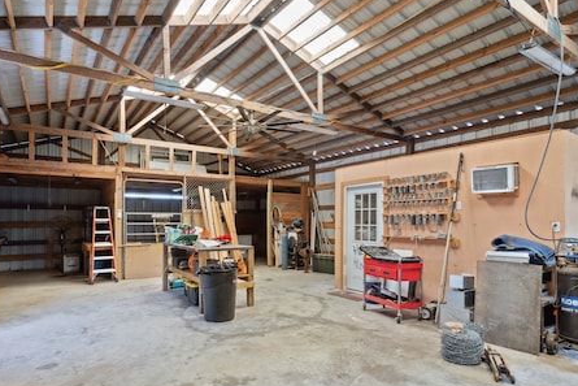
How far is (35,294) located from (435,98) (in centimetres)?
897

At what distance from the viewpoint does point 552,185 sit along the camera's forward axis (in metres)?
4.47

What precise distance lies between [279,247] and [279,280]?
2.69 m

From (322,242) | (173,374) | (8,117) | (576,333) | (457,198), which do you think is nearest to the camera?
(173,374)

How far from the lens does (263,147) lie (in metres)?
12.1

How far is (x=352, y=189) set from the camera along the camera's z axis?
7.03m

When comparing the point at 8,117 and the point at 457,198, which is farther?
the point at 8,117

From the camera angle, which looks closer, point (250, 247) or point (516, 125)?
point (250, 247)

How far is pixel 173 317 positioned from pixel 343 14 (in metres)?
5.38

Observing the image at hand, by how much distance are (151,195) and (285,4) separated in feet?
20.1

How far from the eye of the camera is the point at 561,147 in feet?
14.6

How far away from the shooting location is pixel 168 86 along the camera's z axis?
17.3 ft

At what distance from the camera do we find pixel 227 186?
32.8 feet

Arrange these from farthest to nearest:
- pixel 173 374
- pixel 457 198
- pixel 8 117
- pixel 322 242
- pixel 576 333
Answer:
pixel 322 242 → pixel 8 117 → pixel 457 198 → pixel 576 333 → pixel 173 374

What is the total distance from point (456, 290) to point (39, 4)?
613 centimetres

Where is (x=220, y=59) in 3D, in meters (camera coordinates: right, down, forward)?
(-1.56, -2.93, 7.84)

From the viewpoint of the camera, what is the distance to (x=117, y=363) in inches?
122

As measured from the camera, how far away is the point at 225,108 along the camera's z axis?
9.13m

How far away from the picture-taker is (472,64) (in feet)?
22.1

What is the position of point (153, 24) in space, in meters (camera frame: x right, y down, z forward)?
(-2.06, -2.53, 5.29)

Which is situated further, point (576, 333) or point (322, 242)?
point (322, 242)

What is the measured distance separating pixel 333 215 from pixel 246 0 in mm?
7528

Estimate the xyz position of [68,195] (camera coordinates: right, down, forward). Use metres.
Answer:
(-7.72, 0.10, 11.46)
